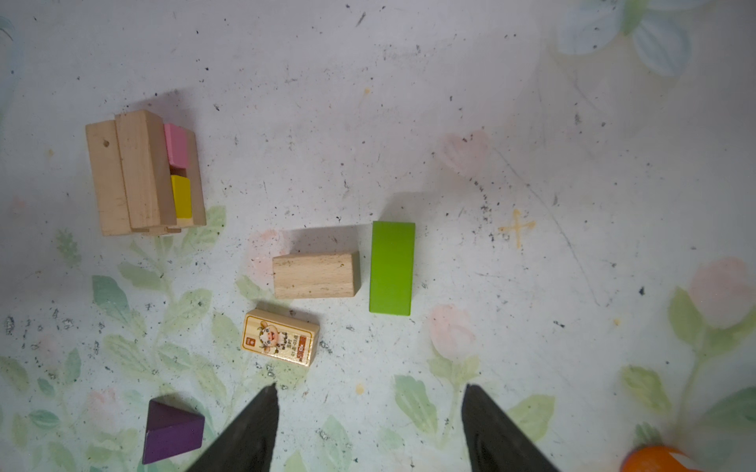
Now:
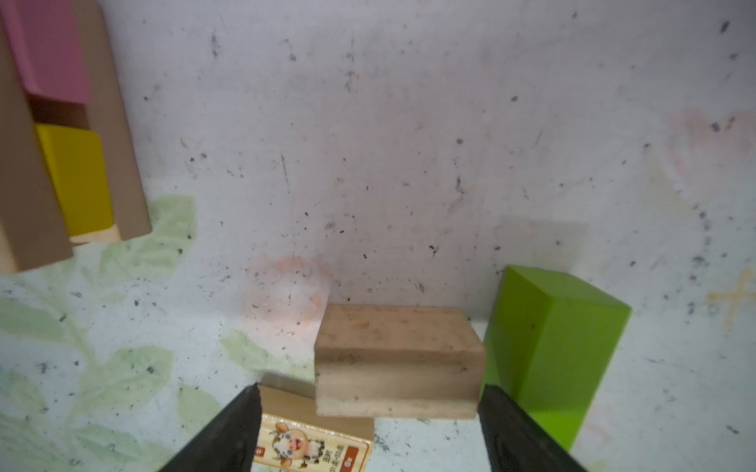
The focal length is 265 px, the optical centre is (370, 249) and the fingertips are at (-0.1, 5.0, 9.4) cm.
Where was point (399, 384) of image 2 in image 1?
[312, 276]
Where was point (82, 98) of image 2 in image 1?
[185, 166]
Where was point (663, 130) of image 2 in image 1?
[438, 145]
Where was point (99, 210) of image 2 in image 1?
[187, 209]
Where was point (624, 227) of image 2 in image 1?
[435, 194]
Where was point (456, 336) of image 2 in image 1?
[342, 252]
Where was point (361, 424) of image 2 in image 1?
[308, 322]
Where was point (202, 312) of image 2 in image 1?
[227, 266]
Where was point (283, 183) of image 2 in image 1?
[264, 194]
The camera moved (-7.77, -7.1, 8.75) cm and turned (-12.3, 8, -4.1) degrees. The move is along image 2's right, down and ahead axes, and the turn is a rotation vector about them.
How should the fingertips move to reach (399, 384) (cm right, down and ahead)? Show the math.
In image 1: (312, 276)
Lens distortion: small
Without the rotation = (312, 276) rotated by (12.3, -8, 4.1) degrees = (272, 213)
Parallax in y = 213 - 384 = -171 px
Pixels from centre = 213 - 249 = -36 px
Depth = (focal length * move down - pixels from centre * move ahead) / parallax = (265 * (-7.1) - (-36) * 8.75) / (-171) = (-1881.5 - (-315)) / (-171) = -1566.5 / (-171) = 9.2 cm
Right of the camera ≈ 1.0 cm
Down from the camera ≈ 4.3 cm
Offset = (right, down, depth) - fingertips = (1.0, 4.3, 9.2) - (-0.1, 5.0, 9.4) = (1.1, -0.7, -0.2) cm
Between the fingers? yes
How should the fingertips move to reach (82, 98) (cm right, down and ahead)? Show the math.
In image 1: (185, 166)
Lens distortion: small, but non-square pixels can throw off triangulation
Depth ≈ 8.2 cm
Right of the camera ≈ -8.8 cm
Down from the camera ≈ -4.4 cm
Offset = (right, down, depth) - fingertips = (-8.8, -4.4, 8.2) - (-0.1, 5.0, 9.4) = (-8.7, -9.4, -1.2) cm
Between the fingers? no
